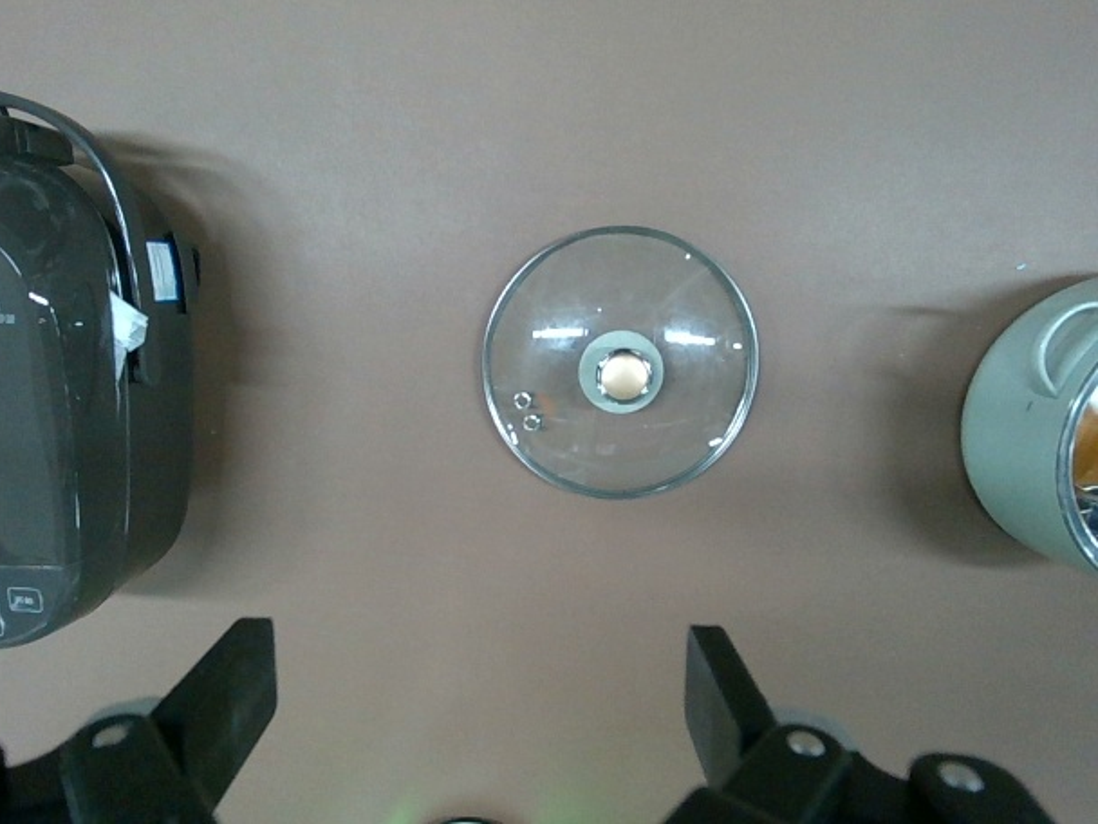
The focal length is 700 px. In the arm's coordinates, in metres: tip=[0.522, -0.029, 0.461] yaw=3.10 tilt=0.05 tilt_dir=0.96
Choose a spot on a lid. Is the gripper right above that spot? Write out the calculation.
Lid: pixel (622, 337)
Spot straight below the gripper: (529, 398)
Error right in the picture: about 0.079 m
Error up in the picture: about 0.055 m
Picture right, in the arm's axes = (cos(yaw), sin(yaw)) = (cos(3.10), sin(3.10)) = (-0.999, 0.042)
Picture up, in the arm's axes = (-sin(yaw), cos(yaw)) = (-0.042, -0.999)
Move = error right * picture right + error up * picture up = 0.079 * (-0.999, 0.042) + 0.055 * (-0.042, -0.999) = (-0.081, -0.052) m
Goal = tip + move = (0.522, -0.029) + (-0.081, -0.052) = (0.441, -0.081) m
Length of the move = sqrt((-0.081)^2 + (-0.052)^2) = 0.096 m
Lined up (within 0.02 m)? 0.096 >= 0.02, so no
